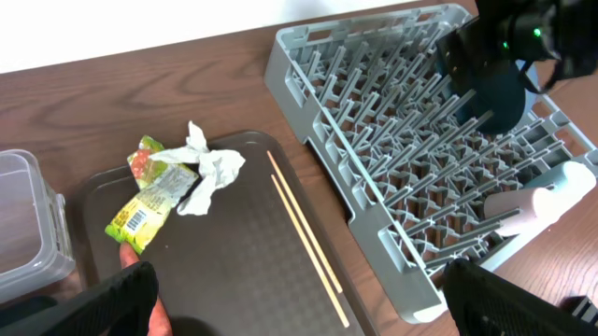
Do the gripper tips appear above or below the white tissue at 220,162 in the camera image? below
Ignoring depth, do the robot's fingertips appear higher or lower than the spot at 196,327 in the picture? higher
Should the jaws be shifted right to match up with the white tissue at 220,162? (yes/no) no
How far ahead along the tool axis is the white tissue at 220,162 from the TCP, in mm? 287
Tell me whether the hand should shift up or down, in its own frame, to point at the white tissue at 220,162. down
